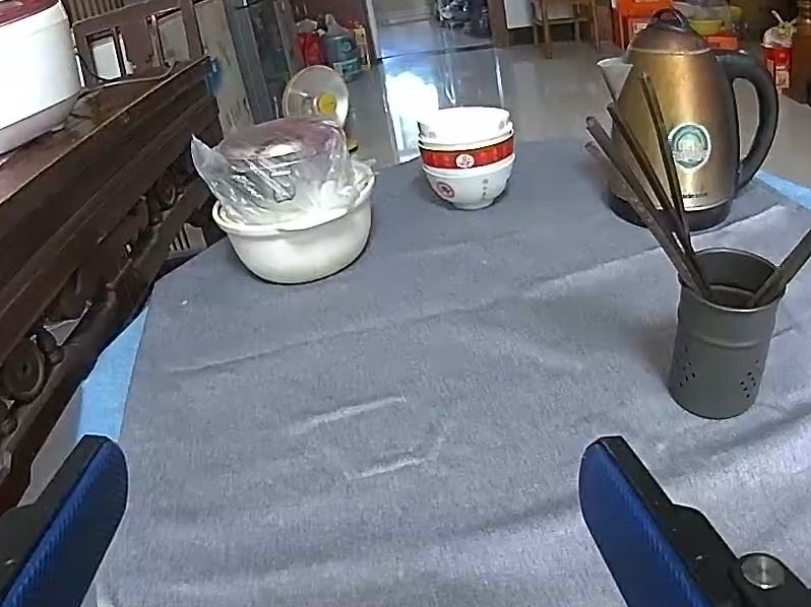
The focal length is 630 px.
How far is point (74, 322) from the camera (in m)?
0.627
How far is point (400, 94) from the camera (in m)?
3.723
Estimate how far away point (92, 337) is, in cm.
63.9
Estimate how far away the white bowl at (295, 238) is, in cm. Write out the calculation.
Physical span ≈ 15.5 cm
Opposite edges: (234, 251), (371, 213)
Span in pixels = sqrt((371 - 234)^2 + (251 - 213)^2) = 142 px
Depth = focal length * physical span / span in pixels = 630 * 15.5 / 142 = 68.8 cm
